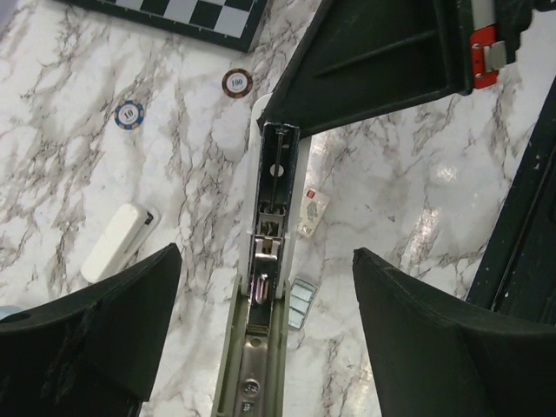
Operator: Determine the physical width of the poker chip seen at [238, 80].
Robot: 3.9 cm
